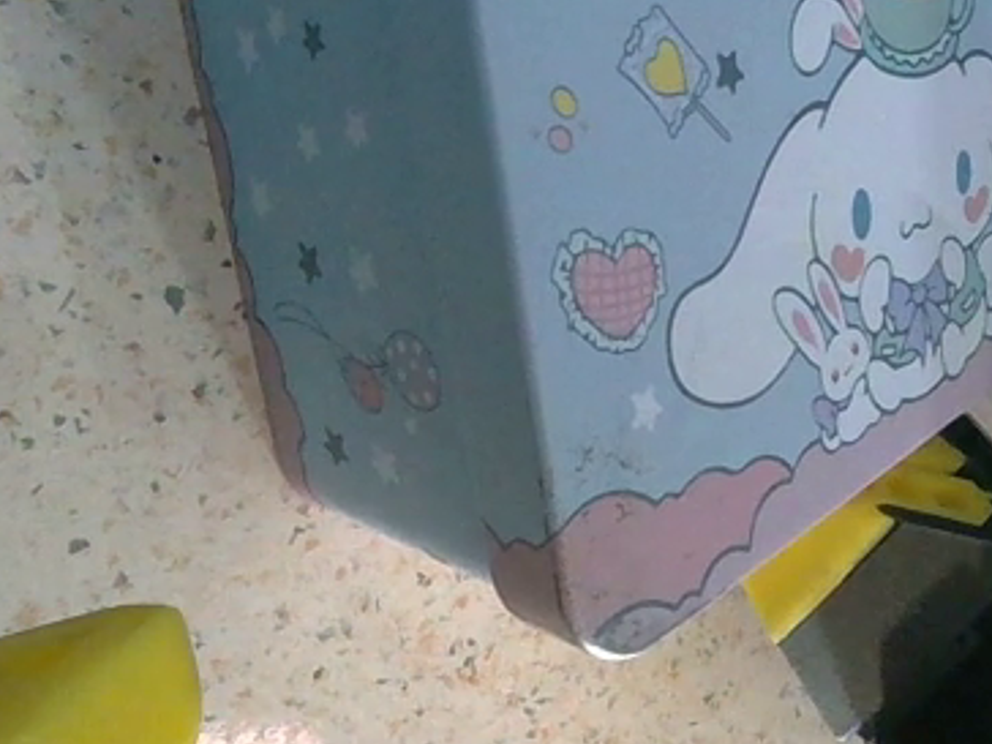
What is the Euclidean distance from the gripper fingertips to the pale blue cartoon tin @ (549, 58) (mm)? Reply in plain English.

The distance from the fingertips to the pale blue cartoon tin @ (549, 58) is 66 mm.

